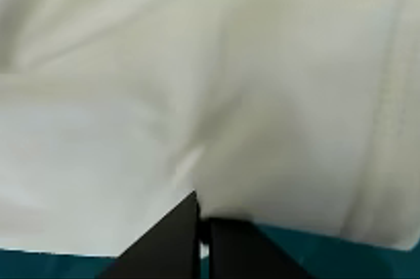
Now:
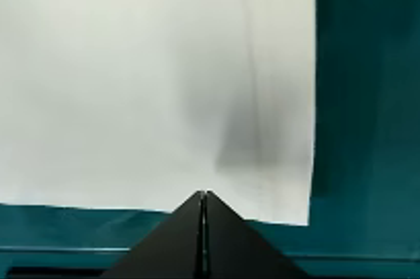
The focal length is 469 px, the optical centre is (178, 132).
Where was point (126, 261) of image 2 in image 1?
on the gripper
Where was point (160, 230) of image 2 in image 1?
on the gripper
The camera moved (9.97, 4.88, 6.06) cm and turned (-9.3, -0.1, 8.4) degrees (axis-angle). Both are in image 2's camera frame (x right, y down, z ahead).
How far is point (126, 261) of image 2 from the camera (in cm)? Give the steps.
Match in image 1: it moves with the camera, so can't triangulate
Depth by eye ≈ 11.3 cm
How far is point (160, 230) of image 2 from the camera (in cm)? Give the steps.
Match in image 1: it moves with the camera, so can't triangulate
Depth by eye ≈ 13.1 cm
